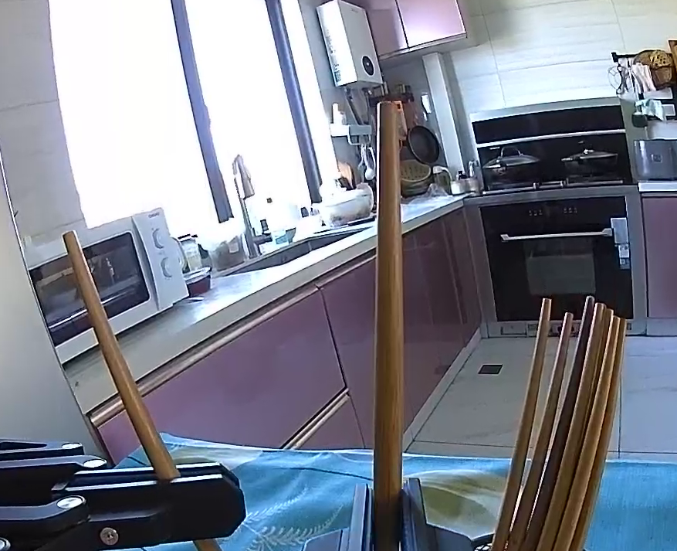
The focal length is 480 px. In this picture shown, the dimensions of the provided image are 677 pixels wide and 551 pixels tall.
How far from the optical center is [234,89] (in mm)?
2096

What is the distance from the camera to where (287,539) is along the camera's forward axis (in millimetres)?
347

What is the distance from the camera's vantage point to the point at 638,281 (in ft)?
6.564

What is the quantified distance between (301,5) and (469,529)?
2.653m

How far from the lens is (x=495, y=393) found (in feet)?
6.274

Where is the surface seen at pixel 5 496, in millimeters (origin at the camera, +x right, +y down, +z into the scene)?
(-115, 65, 118)

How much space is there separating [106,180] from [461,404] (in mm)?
1642

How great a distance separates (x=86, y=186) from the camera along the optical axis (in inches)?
55.09

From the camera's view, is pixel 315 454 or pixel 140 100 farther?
pixel 140 100

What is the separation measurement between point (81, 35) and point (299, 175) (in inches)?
54.05

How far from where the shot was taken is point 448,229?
2256mm

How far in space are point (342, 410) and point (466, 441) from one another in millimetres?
617

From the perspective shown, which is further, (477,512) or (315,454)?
(315,454)

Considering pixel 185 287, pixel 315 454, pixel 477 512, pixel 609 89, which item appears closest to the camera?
pixel 477 512

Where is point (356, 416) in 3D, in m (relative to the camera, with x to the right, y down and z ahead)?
(0.051, 0.415, 1.352)

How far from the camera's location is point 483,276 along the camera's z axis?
95.47 inches

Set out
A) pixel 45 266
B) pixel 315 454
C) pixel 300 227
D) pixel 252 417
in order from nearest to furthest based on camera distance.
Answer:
pixel 315 454 < pixel 45 266 < pixel 252 417 < pixel 300 227

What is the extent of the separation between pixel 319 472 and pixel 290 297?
0.773 m

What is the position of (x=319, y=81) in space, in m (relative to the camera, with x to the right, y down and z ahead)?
(-0.118, -1.048, 2.397)

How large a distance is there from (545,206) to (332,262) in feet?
4.497

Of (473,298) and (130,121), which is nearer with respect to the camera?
(130,121)

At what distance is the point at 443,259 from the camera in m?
2.149

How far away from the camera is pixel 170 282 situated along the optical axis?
1.084 m
